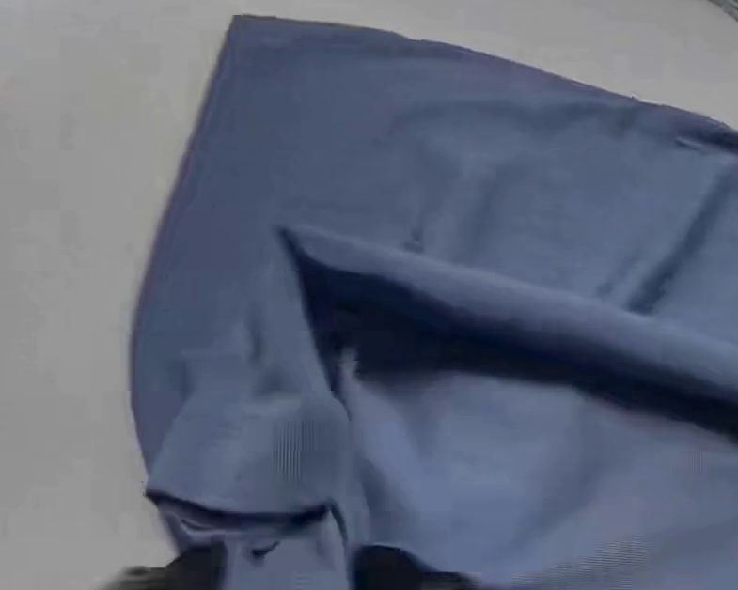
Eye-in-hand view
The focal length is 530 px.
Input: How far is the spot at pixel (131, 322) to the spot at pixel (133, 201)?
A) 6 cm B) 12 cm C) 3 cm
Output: A
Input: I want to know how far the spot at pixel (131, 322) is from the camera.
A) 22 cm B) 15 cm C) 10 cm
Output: B
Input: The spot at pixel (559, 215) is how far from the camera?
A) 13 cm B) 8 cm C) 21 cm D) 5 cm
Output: C
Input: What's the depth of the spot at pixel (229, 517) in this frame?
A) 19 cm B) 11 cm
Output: B
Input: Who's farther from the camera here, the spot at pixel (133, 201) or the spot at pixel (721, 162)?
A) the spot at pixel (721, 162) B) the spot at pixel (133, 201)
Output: A
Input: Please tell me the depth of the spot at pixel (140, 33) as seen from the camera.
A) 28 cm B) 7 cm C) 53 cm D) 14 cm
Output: A
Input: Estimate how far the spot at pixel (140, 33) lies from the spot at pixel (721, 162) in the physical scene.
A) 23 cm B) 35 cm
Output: B
